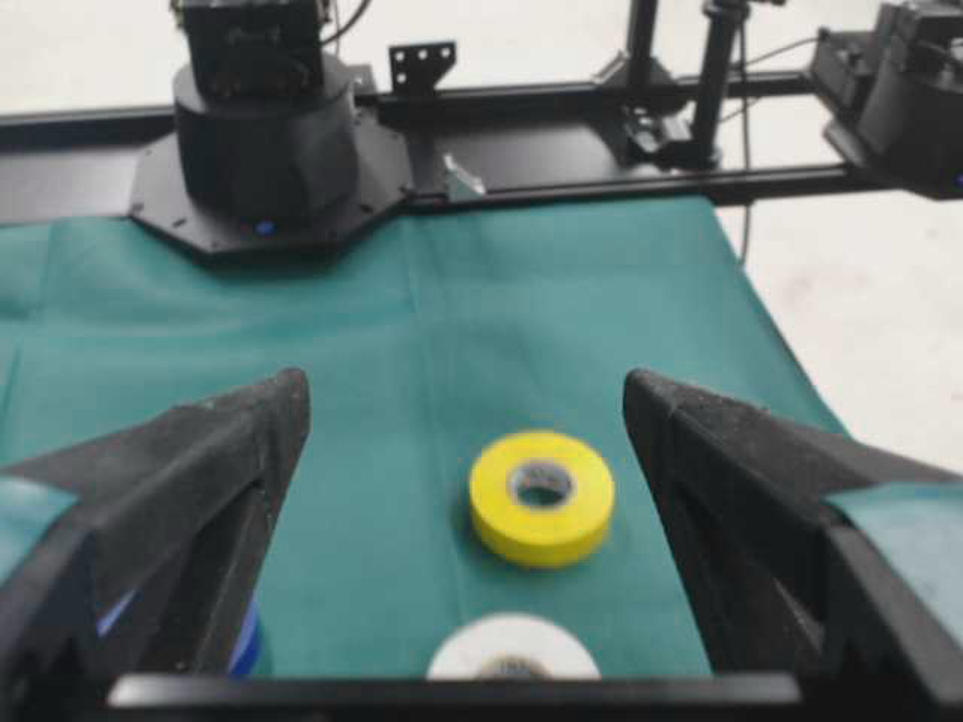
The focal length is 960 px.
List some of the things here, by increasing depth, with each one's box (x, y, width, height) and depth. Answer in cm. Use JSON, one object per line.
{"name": "white tape roll", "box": [427, 614, 173, 66], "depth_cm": 42.2}
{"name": "yellow tape roll", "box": [469, 432, 146, 135], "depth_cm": 51.3}

